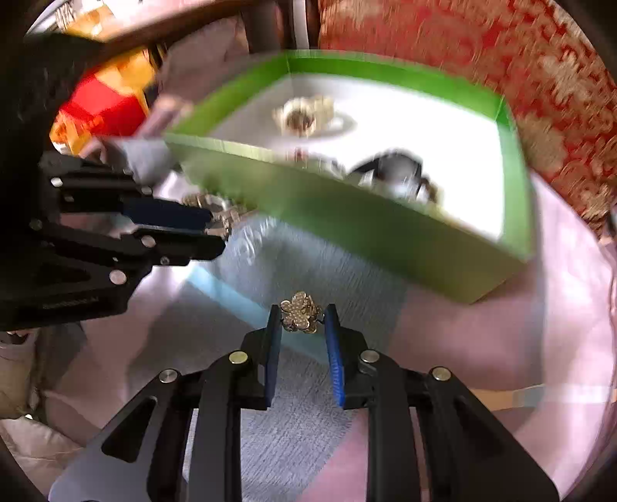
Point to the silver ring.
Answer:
[208, 205]

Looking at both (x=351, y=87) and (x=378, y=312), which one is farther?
(x=351, y=87)

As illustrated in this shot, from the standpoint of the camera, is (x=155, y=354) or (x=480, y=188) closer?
(x=155, y=354)

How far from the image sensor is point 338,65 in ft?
0.717

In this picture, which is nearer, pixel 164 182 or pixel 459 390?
pixel 459 390

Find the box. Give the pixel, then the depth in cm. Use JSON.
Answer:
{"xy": [347, 224], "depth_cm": 13.6}

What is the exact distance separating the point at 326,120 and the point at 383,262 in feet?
0.536

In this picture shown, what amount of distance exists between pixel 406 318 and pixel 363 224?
0.065m

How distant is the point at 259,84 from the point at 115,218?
0.237 m

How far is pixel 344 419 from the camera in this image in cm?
10.9

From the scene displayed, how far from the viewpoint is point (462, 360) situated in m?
0.112

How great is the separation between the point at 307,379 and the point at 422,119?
0.281m

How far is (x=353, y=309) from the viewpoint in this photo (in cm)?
14.3

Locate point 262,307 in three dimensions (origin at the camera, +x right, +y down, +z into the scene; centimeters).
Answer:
(-2.8, 3.7, 15.3)

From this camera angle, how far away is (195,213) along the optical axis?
0.133 meters

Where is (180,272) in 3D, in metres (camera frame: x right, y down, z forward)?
(-0.102, 0.017, 0.174)

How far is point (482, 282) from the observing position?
4.09 inches

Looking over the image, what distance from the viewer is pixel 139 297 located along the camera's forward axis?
0.544 feet

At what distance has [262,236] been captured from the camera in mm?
180
